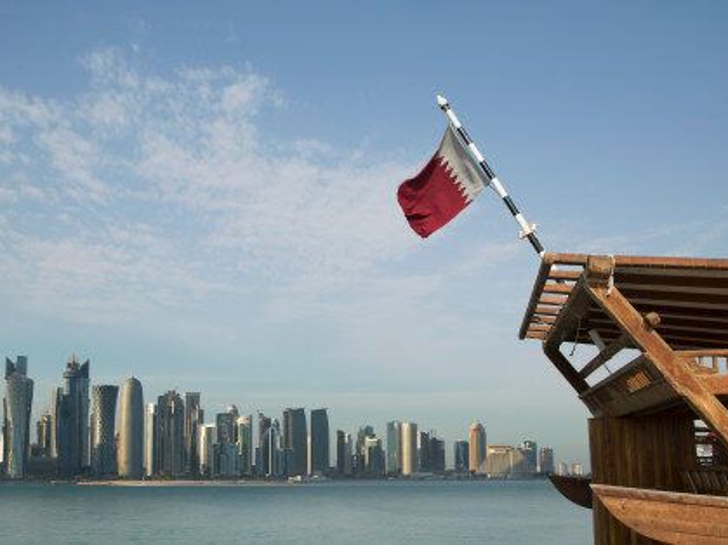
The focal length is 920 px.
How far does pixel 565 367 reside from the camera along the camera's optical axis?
18.6 metres

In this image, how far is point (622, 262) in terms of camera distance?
1153 cm

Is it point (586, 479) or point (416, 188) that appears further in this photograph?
point (586, 479)

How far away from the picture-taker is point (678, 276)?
1173cm

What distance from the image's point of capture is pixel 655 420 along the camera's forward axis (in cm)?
1567

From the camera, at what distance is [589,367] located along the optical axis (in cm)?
1617

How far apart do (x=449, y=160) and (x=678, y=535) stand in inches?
280

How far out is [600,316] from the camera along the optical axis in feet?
50.5

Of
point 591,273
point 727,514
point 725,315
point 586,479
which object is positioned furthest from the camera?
point 586,479

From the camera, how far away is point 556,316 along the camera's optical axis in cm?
1551

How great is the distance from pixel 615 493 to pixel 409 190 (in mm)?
6471

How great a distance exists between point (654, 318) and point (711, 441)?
7311 mm

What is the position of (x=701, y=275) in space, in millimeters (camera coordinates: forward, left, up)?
(11558, -4219, -31)

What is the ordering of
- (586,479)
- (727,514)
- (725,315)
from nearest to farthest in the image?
(727,514)
(725,315)
(586,479)

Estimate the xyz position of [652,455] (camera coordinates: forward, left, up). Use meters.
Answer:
(15.57, -4.86, -3.09)

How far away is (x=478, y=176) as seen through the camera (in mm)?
14740

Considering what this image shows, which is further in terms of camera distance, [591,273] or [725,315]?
[725,315]

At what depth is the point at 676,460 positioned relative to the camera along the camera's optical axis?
50.4ft

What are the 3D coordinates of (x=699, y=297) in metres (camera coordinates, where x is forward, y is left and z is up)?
(12.79, -4.65, -0.35)

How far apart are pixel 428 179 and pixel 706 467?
20.2ft

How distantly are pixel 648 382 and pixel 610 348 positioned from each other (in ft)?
3.87

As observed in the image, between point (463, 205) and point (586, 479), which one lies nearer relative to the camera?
point (463, 205)

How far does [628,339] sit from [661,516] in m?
2.75
